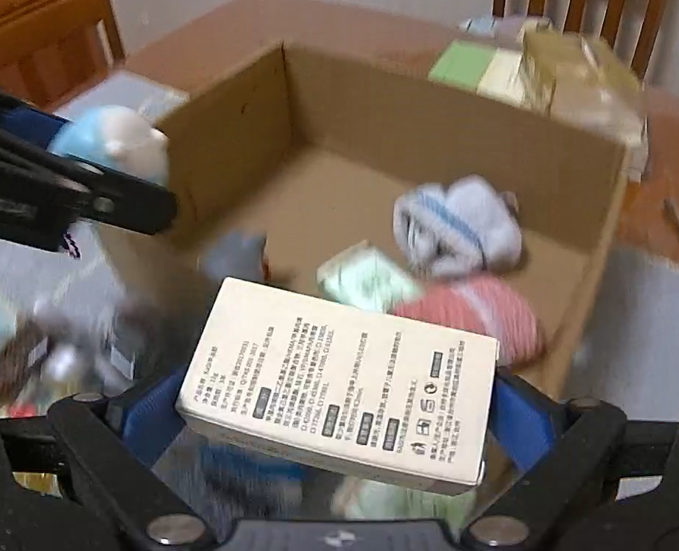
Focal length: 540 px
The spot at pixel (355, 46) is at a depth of 636 millimetres.
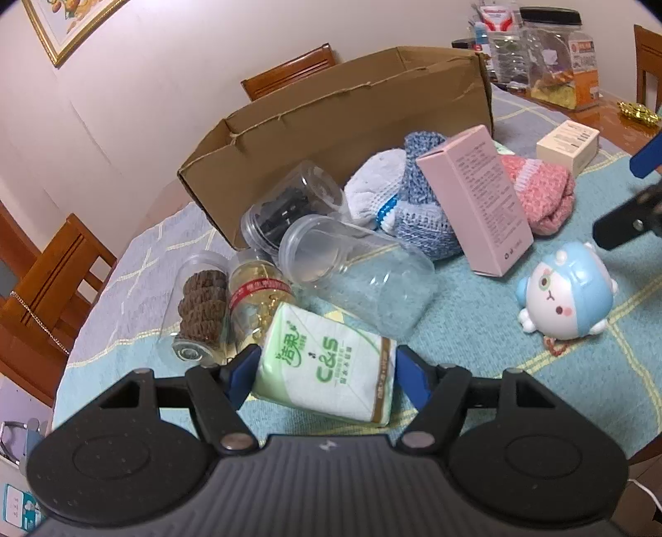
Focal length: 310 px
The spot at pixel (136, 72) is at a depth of 914 millimetres.
